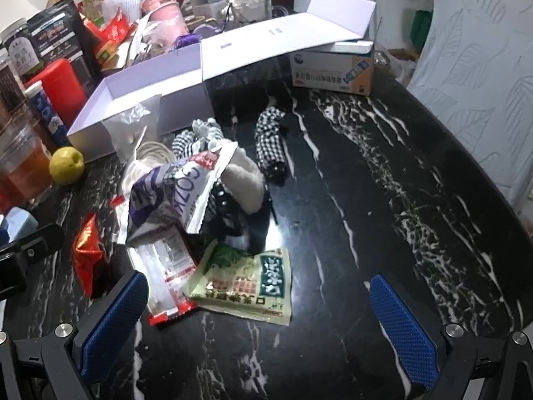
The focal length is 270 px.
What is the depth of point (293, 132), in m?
0.31
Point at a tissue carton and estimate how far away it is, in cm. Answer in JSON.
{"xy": [332, 68], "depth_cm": 33.2}
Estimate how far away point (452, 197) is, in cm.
21.0
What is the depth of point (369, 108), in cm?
32.1
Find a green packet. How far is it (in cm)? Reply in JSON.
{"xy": [252, 279], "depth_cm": 18.3}
